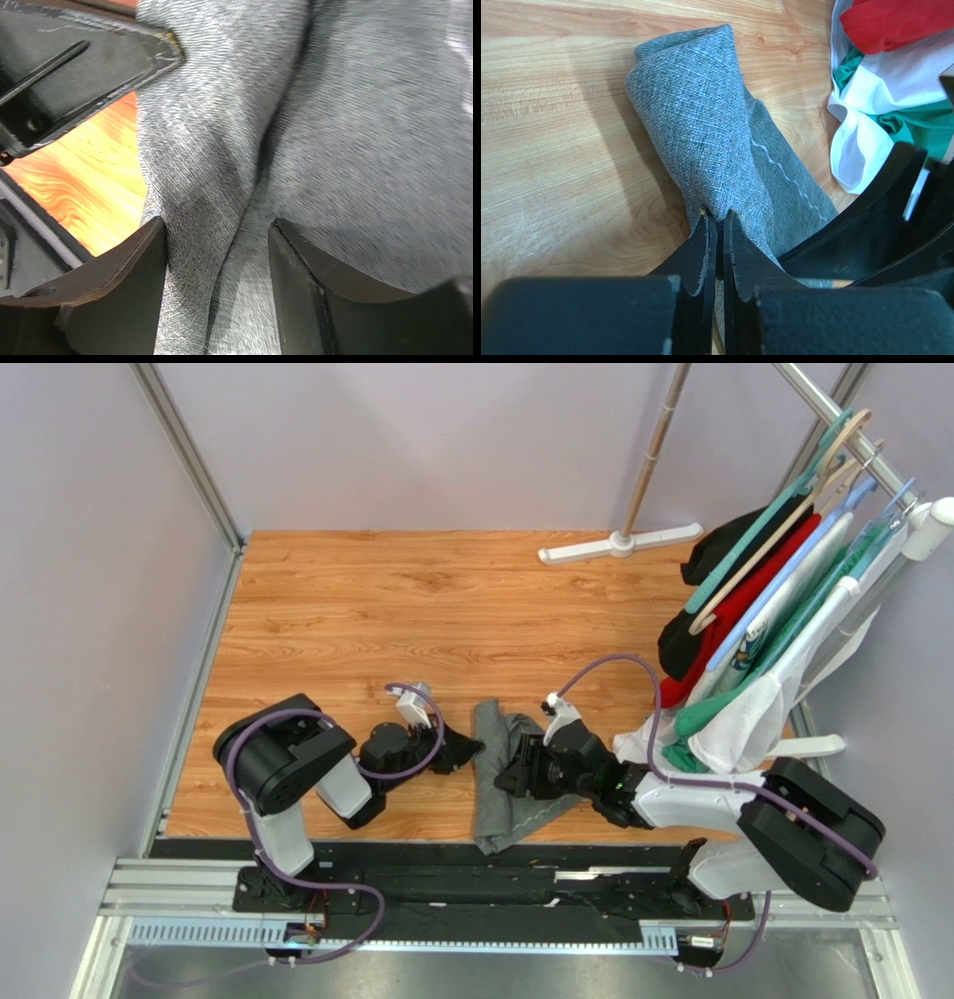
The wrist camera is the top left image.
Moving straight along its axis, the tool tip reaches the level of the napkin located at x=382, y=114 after 1.5 cm.
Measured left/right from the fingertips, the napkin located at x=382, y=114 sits 5.8 cm right.
